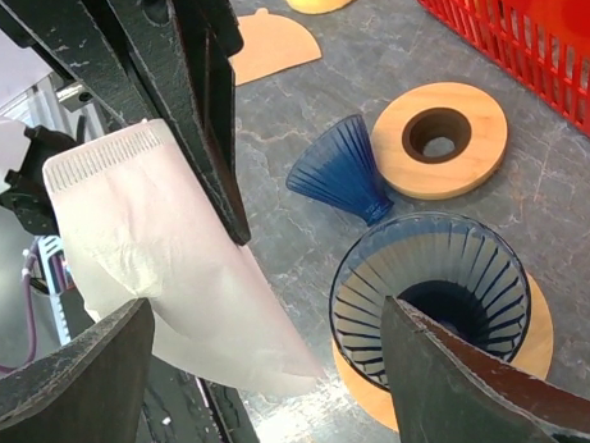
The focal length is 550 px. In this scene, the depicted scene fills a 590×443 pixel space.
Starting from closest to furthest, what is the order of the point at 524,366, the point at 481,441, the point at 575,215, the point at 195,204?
the point at 481,441 < the point at 195,204 < the point at 524,366 < the point at 575,215

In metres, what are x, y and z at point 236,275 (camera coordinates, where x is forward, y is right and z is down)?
(0.177, -0.019, 0.018)

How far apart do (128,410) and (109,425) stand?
1.5 cm

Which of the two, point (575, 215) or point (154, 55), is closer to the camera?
point (154, 55)

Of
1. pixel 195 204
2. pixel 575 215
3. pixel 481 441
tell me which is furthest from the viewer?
pixel 575 215

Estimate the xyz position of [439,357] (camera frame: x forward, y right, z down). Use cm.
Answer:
(10.0, 2.6, 2.5)

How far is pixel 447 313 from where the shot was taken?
1.080 feet

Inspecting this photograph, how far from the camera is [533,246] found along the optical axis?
0.461 meters

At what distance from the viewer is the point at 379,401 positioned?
0.979 feet

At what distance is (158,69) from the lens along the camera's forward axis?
0.169 metres

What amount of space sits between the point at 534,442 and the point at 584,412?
15mm

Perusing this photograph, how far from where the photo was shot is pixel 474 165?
483 mm

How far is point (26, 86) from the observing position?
796 millimetres

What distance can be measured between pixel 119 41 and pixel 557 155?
42.9 cm

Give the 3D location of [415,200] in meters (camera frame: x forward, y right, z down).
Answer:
(0.512, 0.110, -0.019)

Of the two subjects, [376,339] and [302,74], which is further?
[302,74]

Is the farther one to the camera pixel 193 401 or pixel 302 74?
pixel 302 74

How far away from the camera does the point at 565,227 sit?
1.509 feet

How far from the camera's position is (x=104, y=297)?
0.156 m

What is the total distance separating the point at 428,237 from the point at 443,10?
0.350 meters

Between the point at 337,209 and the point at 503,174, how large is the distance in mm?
153

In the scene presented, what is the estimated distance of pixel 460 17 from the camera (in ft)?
1.778

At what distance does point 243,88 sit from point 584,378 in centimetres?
45.6
